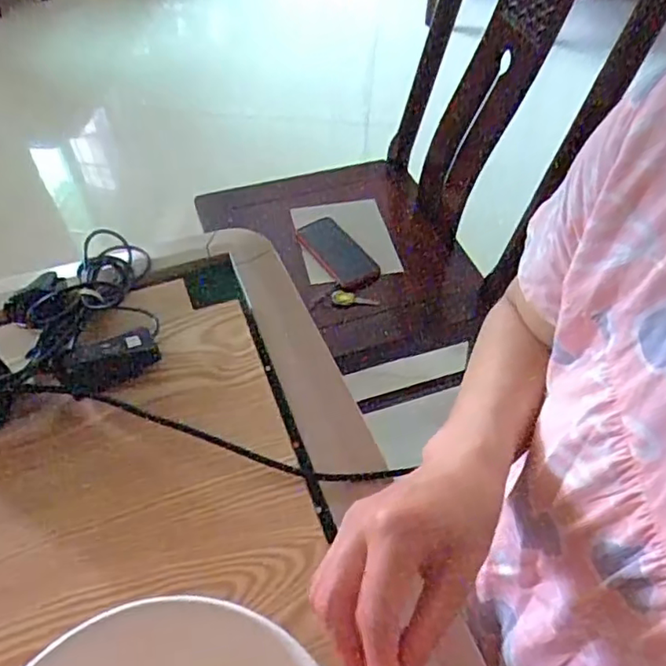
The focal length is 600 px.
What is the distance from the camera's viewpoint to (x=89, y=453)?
1.526 ft

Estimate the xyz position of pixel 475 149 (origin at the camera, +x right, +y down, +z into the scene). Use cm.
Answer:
(24.0, -30.9, 101.8)

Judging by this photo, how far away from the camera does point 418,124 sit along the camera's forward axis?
1160mm

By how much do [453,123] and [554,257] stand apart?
2.462ft

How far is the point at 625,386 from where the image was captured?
0.301m

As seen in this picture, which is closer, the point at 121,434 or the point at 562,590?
the point at 562,590

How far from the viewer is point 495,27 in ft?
2.919

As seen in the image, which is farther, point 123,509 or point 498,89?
point 498,89

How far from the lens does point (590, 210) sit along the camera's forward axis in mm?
308

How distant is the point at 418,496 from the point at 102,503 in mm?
260

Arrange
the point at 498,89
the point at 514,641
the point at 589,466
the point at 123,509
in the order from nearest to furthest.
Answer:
1. the point at 589,466
2. the point at 514,641
3. the point at 123,509
4. the point at 498,89

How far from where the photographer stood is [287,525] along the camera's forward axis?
1.416 ft

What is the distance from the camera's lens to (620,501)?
1.002 ft

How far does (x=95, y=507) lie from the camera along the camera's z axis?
17.27 inches

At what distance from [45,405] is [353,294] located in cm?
60.0

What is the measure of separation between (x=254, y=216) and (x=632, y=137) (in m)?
0.917

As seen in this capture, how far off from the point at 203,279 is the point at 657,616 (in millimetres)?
454

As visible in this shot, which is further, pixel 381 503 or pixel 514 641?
pixel 514 641

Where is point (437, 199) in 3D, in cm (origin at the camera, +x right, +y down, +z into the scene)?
(19.3, -24.8, 111.8)

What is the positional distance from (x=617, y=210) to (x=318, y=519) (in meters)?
0.282

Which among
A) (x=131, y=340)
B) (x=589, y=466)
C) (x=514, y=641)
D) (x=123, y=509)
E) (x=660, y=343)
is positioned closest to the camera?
(x=660, y=343)

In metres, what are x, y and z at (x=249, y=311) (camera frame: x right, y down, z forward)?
(-0.077, -0.020, 0.559)

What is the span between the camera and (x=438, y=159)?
1.070 meters
